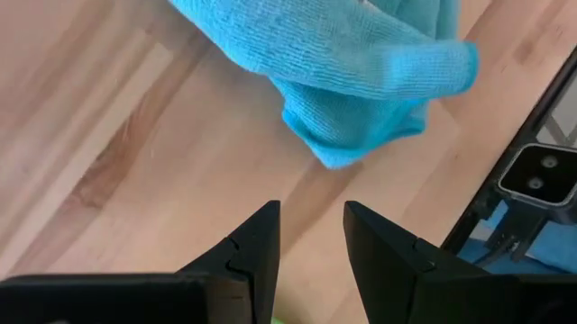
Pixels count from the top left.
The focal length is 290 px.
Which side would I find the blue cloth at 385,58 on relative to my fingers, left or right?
Right.
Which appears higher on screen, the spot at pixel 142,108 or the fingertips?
The spot at pixel 142,108.
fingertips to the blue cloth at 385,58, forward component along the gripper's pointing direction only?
2.9 centimeters.
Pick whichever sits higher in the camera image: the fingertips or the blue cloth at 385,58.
The blue cloth at 385,58.
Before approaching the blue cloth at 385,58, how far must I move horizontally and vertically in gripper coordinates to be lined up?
Right: 2.8 centimeters, up: 5.5 centimeters.
